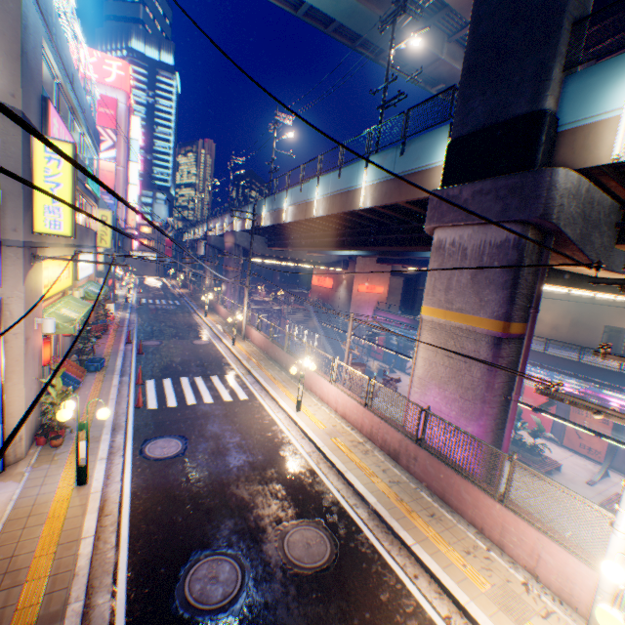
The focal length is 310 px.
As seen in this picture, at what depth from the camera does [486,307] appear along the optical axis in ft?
30.9

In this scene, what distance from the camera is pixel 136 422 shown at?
444 inches

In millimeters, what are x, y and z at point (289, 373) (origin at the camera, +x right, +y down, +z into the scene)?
(-1289, 3427, 17547)

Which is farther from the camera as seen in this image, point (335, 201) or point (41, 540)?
point (335, 201)

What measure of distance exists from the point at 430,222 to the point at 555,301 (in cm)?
4462

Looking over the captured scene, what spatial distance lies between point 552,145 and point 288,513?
478 inches

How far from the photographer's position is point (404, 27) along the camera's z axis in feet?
72.3

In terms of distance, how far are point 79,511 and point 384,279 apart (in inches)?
1726

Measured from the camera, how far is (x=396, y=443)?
1024 cm

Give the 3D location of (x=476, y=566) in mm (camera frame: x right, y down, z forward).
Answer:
(3554, 5527, 6789)

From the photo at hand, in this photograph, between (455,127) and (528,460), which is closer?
(455,127)

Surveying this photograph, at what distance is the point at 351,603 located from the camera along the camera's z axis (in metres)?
5.95

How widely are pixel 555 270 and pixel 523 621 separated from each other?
1042 cm

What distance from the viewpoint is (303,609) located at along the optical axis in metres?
5.73

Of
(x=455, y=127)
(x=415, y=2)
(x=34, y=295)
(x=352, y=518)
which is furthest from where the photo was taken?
(x=415, y=2)

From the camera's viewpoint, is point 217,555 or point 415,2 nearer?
point 217,555

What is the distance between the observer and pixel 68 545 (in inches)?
244

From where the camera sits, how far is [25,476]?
310 inches

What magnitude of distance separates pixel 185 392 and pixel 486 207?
45.4ft

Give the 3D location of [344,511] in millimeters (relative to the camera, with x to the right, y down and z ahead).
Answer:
(834, 5222, 8211)

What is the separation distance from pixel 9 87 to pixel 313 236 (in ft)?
71.6

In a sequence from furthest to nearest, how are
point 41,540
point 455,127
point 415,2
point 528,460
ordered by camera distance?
point 528,460 → point 415,2 → point 455,127 → point 41,540

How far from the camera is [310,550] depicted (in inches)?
274
